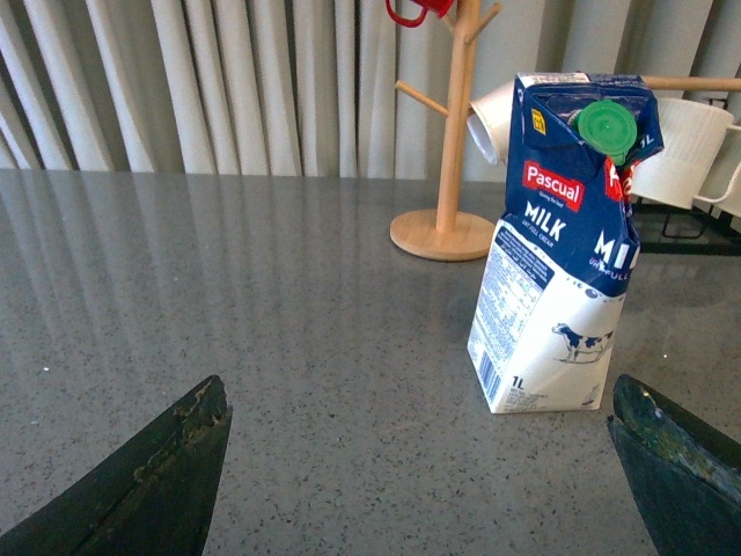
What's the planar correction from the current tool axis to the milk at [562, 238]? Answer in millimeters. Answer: In the gripper's frame, pointing the fingers straight at the milk at [562, 238] calls for a shift of 96 millimeters to the right and 35 millimeters down.
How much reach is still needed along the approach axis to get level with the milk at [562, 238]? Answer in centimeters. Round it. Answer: 15 centimeters more.
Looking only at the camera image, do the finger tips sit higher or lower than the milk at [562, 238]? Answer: In the camera image, the finger tips appear lower than the milk at [562, 238].
